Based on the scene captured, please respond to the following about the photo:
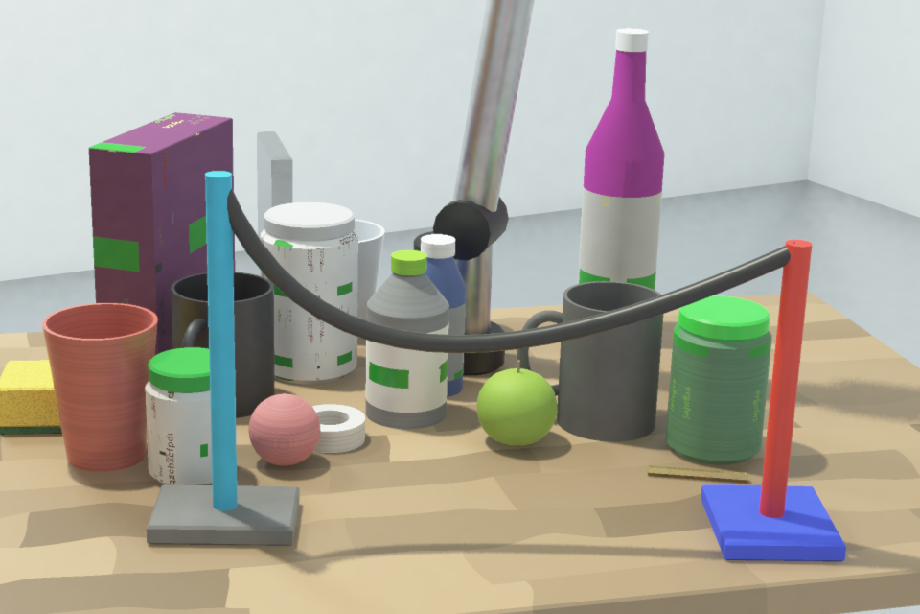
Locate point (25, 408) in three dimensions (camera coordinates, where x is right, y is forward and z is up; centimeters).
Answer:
(-35.6, 129.8, -8.3)

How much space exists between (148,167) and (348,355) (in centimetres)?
24.7

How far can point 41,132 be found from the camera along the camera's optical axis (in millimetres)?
3991

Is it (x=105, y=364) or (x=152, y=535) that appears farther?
(x=105, y=364)

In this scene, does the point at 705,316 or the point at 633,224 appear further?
the point at 633,224

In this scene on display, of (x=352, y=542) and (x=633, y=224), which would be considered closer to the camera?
(x=352, y=542)

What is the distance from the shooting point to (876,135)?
502.8 cm

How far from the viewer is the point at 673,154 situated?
5.018 meters

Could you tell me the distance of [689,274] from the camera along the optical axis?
4.275 metres

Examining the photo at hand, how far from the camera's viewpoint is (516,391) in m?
1.282

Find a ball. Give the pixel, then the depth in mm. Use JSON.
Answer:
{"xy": [285, 430], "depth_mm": 1231}

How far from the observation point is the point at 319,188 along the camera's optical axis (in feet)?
14.527

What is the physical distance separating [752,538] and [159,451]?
0.447m

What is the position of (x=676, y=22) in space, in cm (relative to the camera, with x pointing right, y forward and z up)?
(66.3, 487.2, 87.2)

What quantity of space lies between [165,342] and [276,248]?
5.21 inches

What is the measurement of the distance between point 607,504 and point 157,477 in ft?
1.130

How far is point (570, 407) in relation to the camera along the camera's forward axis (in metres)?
1.334

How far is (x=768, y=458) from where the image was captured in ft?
3.784
